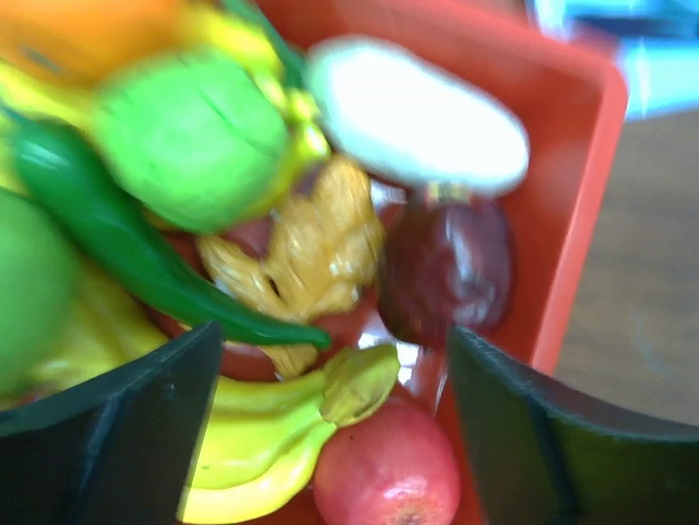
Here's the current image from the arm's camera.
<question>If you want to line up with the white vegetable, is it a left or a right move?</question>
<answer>right</answer>
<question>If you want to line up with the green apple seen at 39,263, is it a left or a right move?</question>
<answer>left</answer>
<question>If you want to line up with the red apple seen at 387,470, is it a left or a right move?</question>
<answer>right</answer>
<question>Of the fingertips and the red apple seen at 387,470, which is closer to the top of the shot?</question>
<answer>the fingertips</answer>
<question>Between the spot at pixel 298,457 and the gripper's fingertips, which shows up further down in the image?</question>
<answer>the spot at pixel 298,457</answer>
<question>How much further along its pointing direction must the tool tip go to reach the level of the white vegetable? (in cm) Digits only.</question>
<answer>11</answer>
